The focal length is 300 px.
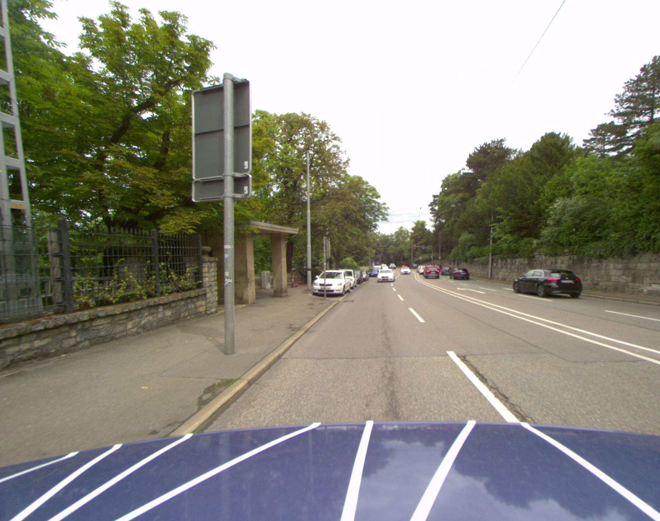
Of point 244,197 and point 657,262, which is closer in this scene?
point 244,197

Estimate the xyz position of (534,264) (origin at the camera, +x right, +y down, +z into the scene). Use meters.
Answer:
(15.88, 0.30, 21.35)

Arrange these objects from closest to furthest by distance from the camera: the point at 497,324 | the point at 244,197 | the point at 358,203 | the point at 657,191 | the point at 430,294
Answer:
the point at 244,197 → the point at 497,324 → the point at 657,191 → the point at 430,294 → the point at 358,203

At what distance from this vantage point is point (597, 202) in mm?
16599

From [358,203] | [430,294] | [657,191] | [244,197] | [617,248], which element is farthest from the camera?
[358,203]

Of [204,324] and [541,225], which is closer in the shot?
[204,324]

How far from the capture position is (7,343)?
15.0 ft

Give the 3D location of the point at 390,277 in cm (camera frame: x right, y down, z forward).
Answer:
(717, 193, 3377)

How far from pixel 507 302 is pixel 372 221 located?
13940mm

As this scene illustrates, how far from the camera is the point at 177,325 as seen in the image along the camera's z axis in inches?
320

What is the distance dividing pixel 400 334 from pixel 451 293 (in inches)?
548

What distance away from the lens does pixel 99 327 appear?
596 centimetres

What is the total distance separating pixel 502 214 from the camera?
81.5ft

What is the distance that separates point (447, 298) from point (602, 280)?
26.6 ft

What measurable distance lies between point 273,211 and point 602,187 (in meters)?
24.5

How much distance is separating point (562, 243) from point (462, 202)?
144ft

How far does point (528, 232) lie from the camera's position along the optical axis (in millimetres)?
23613

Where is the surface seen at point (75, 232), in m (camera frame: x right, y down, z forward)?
(-7.04, -0.77, 9.63)

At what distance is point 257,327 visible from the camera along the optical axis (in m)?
8.31

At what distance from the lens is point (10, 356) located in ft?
15.3

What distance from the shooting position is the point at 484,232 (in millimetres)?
32860

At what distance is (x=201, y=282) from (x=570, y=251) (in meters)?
20.1
